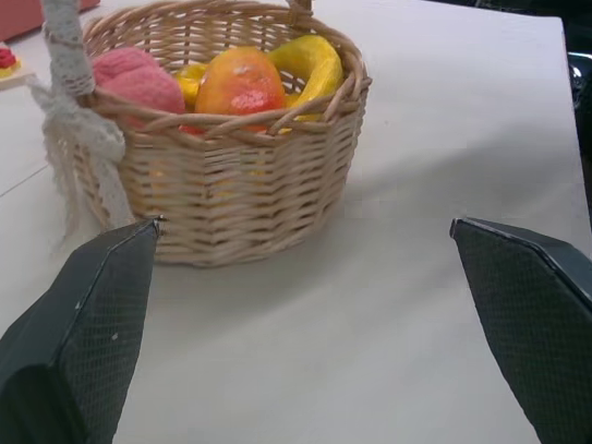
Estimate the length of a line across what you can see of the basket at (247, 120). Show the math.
True size: about 15.7 cm
Edge pixels: (64, 92), (357, 138)
Size in the image = sqrt((357 - 64)^2 + (138 - 92)^2) = 297 px
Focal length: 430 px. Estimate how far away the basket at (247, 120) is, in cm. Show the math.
Depth = focal length * true size / size in the image = 430 * 15.7 / 297 = 22.7 cm
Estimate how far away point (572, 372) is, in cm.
6.4
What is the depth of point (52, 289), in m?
0.067
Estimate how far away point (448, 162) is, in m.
0.359
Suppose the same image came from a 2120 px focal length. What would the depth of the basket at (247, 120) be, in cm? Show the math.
Depth = focal length * true size / size in the image = 2120 * 15.7 / 297 = 112.1 cm
